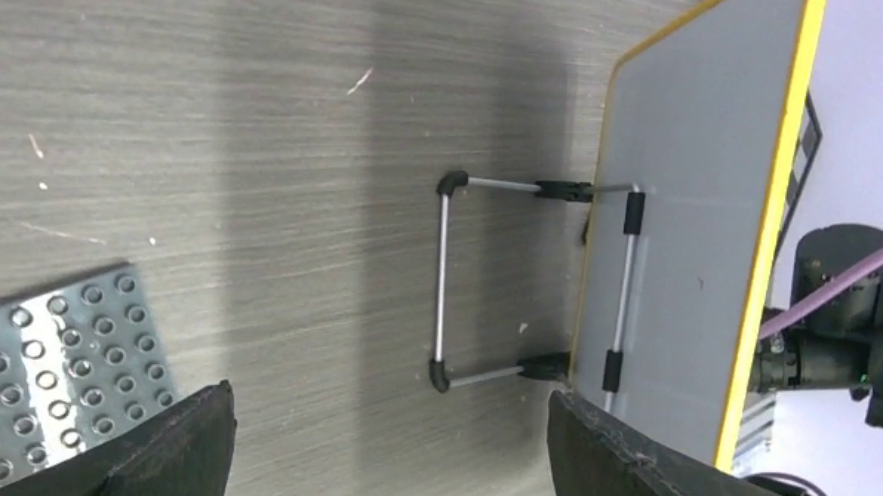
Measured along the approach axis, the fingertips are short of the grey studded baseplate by 8 cm.
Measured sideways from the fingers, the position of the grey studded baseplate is 17 cm left.
